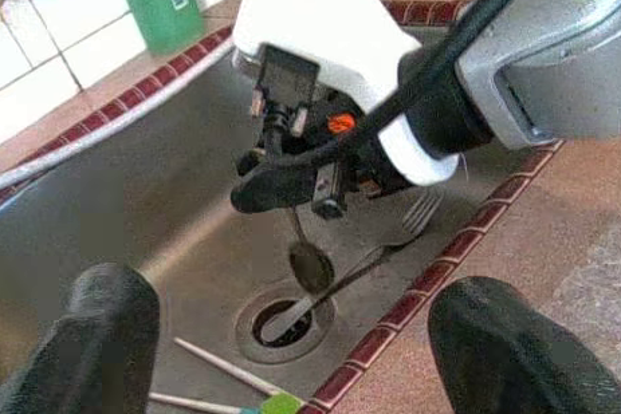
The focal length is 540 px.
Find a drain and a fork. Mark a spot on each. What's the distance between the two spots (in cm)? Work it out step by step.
Drain: pixel (310, 330), depth ≈ 42.4 cm
Fork: pixel (415, 223), depth ≈ 46.6 cm
Difference across the image ≈ 13.0 cm
Depth difference = 46.6 - 42.4 = 4.2 cm
Straight-line distance = √(difference across the image² + depth difference²) = √(13.0² + 4.2²) = 13.7 cm
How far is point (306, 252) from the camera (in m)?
0.396
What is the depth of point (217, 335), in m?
0.452
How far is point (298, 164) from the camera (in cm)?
22.0
